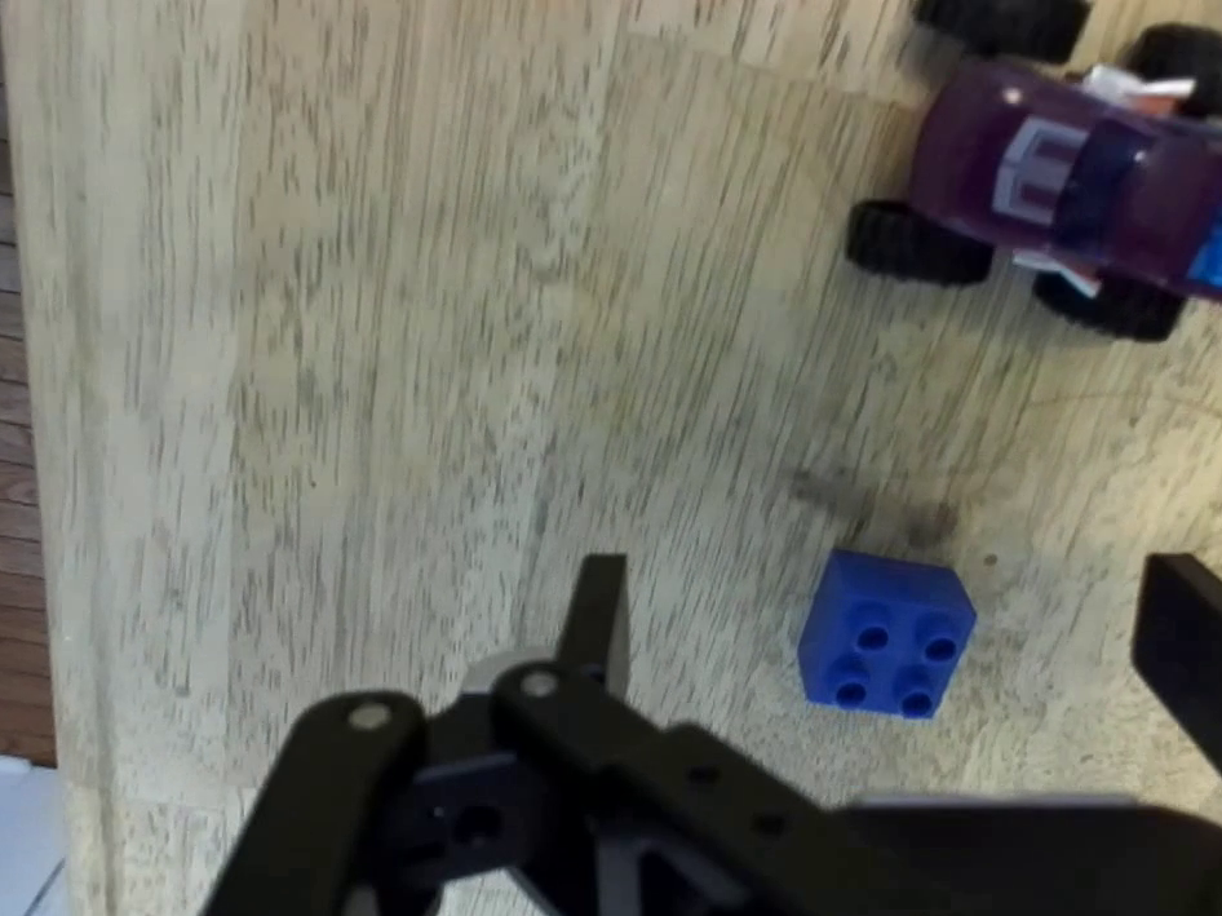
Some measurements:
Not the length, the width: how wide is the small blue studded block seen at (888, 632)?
My estimate is 3.7 cm.
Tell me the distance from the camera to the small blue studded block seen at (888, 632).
Estimated at 21.0 cm.
